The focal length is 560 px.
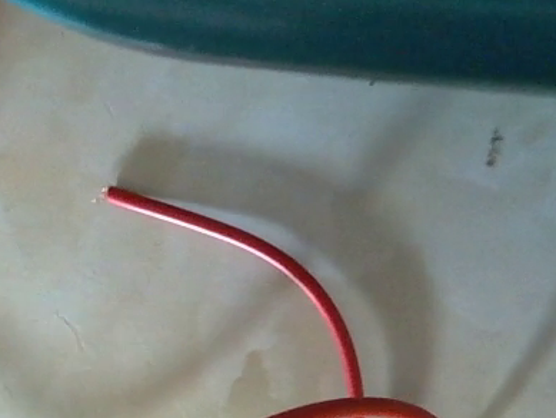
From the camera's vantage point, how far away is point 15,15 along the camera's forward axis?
114mm

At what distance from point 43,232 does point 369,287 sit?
0.067 m

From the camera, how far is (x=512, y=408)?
0.342 ft

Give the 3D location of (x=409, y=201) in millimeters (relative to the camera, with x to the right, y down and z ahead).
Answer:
(25, -1, 105)

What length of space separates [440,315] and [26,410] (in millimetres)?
91

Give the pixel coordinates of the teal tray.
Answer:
[336,17]

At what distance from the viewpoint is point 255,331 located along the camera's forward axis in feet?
0.365

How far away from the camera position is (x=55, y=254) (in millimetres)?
117

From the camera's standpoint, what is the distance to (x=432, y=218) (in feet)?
0.342

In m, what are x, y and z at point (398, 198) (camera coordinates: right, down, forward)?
(0.022, -0.002, 0.105)

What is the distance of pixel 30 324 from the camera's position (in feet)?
0.389

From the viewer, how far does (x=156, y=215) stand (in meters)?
0.111

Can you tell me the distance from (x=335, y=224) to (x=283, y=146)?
17 mm

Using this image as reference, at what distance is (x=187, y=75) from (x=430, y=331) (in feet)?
0.220

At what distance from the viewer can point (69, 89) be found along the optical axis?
11.4 cm
